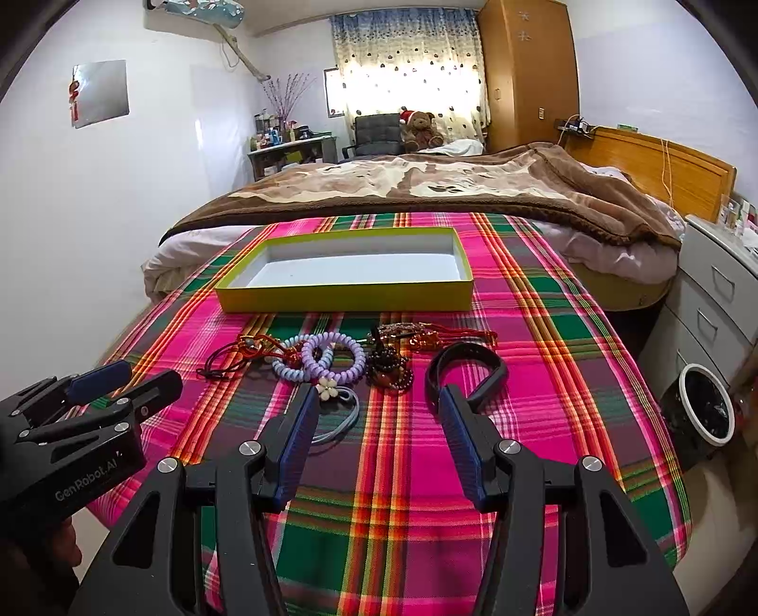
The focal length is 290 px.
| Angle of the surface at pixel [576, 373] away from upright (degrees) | 90 deg |
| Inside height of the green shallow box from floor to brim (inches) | 1.2 inches |
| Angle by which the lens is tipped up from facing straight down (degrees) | 55 deg |
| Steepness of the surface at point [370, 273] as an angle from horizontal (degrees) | 0 deg |
